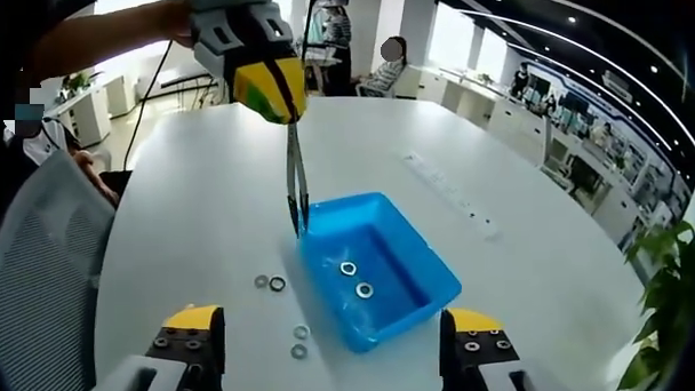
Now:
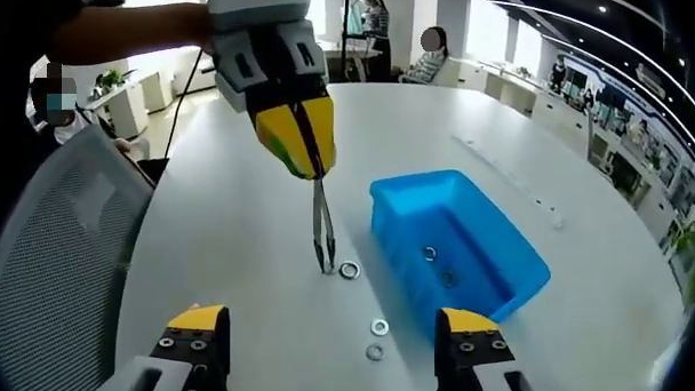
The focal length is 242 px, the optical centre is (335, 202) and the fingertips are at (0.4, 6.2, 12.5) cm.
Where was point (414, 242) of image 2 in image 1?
[334, 260]
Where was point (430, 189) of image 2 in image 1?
[353, 211]
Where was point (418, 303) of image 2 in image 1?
[334, 312]
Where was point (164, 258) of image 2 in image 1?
[130, 270]
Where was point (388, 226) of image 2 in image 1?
[310, 247]
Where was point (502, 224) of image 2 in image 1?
[416, 242]
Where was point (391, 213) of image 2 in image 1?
[314, 235]
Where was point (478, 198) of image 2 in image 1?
[397, 218]
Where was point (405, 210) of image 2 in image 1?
[327, 232]
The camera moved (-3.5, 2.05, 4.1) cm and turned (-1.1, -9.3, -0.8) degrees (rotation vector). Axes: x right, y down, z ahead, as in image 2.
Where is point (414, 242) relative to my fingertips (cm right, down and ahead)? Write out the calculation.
Match in image 1: (334, 260)
Lens distortion: too large to triangulate
Estimated depth ~ 18.2 cm
Right of the camera ~ 6.2 cm
Down from the camera ~ 3.2 cm
From the fingertips = (right, down, depth) - fingertips = (6.2, 3.2, 18.2) - (0.4, 6.2, 12.5) = (5.8, -3.0, 5.7) cm
Is that point where the fingertips would close? no
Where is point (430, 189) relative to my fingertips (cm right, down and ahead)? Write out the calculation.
Match in image 1: (353, 211)
Lens distortion: too large to triangulate
Estimated depth ~ 26.1 cm
Right of the camera ~ 10.8 cm
Down from the camera ~ -1.5 cm
From the fingertips = (right, down, depth) - fingertips = (10.8, -1.5, 26.1) - (0.4, 6.2, 12.5) = (10.4, -7.7, 13.6) cm
Is that point where the fingertips would close? no
